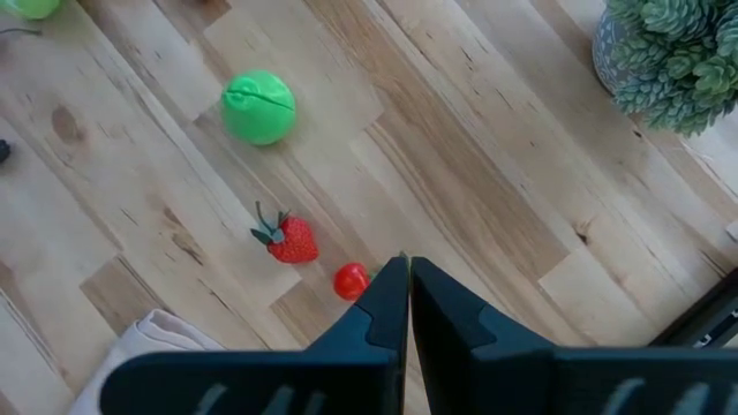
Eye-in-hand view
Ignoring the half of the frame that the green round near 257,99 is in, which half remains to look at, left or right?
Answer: right
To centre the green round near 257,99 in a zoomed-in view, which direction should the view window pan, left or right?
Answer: left
